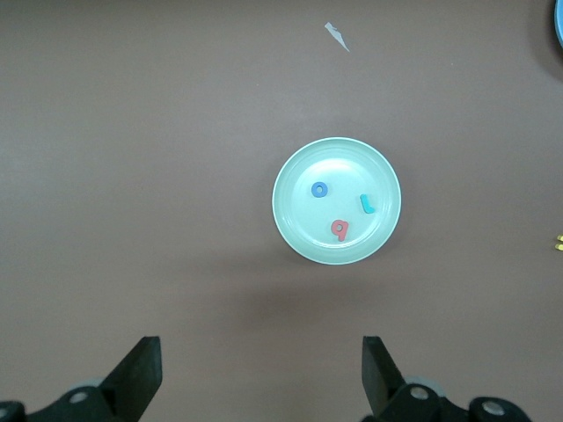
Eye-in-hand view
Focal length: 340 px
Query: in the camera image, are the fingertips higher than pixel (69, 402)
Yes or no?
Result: Yes.
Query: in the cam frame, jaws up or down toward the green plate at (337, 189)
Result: up
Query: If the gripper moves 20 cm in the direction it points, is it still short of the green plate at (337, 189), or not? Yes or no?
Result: Yes.
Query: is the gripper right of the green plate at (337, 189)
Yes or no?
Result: No.
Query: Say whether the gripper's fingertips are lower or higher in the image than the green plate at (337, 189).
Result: Lower.
